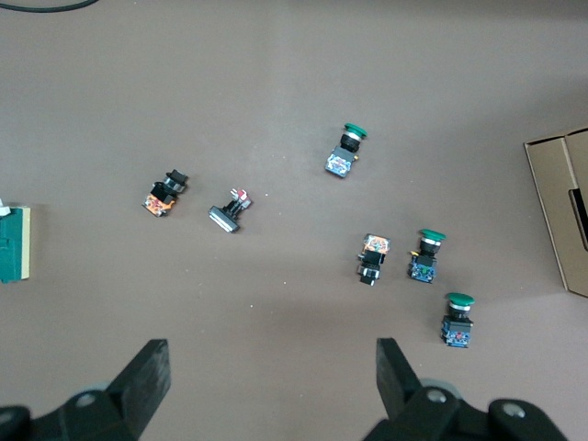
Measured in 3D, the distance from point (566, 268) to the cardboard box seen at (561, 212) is 4 in.
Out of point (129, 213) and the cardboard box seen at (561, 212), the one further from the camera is point (129, 213).
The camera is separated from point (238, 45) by 22 in.
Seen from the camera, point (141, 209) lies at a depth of 23 in.
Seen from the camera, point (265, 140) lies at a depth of 22 in.
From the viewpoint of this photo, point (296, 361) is 23 in away.
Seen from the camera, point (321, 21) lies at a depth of 22 in.
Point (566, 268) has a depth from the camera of 21 in.
